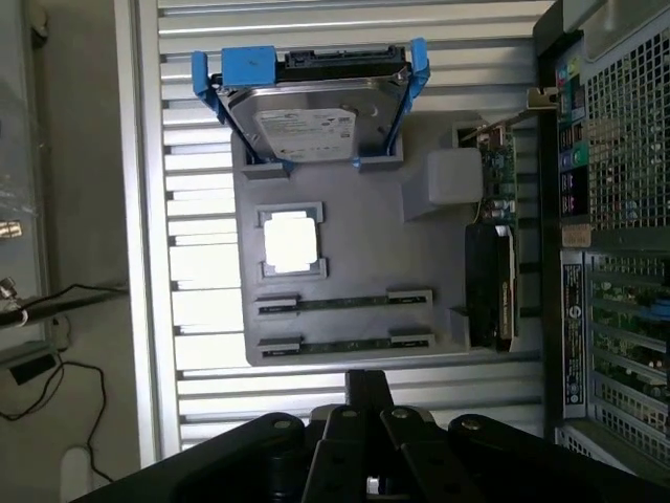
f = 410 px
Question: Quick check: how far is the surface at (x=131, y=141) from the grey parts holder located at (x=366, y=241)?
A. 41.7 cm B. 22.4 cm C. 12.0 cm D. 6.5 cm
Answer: B

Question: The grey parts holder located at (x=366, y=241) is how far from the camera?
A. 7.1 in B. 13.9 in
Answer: B

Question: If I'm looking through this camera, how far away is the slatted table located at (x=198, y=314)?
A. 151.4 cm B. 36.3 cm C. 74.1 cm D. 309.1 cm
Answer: B

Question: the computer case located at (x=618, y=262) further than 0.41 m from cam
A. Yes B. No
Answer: B

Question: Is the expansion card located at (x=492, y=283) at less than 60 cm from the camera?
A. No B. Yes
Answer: B

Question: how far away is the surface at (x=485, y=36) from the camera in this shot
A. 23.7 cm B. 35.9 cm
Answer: B

